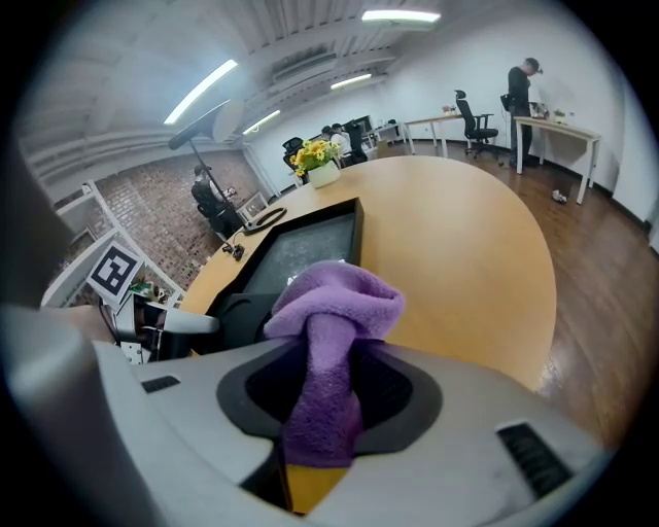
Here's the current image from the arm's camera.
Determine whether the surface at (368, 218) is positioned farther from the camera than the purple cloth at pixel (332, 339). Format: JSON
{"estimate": true}
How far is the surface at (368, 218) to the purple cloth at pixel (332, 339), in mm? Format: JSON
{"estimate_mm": 232}
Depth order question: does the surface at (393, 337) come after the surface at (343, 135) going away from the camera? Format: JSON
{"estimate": false}
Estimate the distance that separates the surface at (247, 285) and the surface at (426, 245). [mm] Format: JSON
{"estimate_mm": 305}
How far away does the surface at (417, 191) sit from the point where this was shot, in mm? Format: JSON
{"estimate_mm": 271}
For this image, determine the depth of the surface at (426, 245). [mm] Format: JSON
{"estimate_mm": 175}
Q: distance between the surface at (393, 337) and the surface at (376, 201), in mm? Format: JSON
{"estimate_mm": 273}
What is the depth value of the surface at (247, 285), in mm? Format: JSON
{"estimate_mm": 276}
